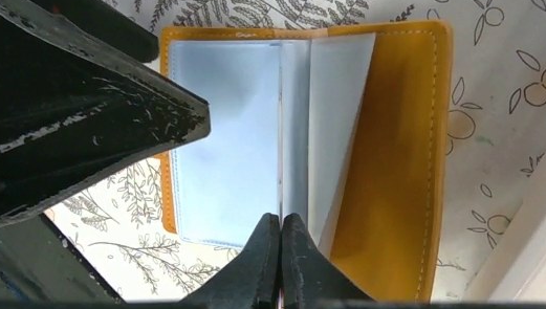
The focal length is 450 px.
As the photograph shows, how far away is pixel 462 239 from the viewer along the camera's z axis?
18.3 cm

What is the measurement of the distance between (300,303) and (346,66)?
0.114m

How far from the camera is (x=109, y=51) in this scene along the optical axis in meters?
0.137

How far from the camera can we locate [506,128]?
170 millimetres

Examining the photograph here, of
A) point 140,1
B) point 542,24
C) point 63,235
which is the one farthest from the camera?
point 63,235

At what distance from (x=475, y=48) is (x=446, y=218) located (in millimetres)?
68

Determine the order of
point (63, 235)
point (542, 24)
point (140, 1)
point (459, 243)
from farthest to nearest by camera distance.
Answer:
1. point (63, 235)
2. point (140, 1)
3. point (459, 243)
4. point (542, 24)

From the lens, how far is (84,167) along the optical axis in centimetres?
14.9

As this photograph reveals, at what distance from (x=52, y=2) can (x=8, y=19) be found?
0.082 metres

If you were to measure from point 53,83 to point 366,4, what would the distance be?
0.392ft

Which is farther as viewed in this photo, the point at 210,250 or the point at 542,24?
the point at 210,250

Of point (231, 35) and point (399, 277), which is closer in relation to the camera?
point (399, 277)

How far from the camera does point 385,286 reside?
18.2cm

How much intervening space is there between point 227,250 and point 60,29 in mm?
138

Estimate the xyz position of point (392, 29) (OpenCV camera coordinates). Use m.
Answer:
(0.045, -0.047, 0.170)

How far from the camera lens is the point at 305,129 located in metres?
0.177

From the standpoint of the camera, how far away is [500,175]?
173 mm

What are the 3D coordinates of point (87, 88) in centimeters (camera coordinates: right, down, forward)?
(-5.6, -2.0, 13.9)

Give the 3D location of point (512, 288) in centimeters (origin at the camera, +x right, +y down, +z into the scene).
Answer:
(6.5, 3.6, 12.0)

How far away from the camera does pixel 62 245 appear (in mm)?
276

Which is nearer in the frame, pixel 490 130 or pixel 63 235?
pixel 490 130

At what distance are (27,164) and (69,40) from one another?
4.2 centimetres

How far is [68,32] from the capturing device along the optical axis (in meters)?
0.126
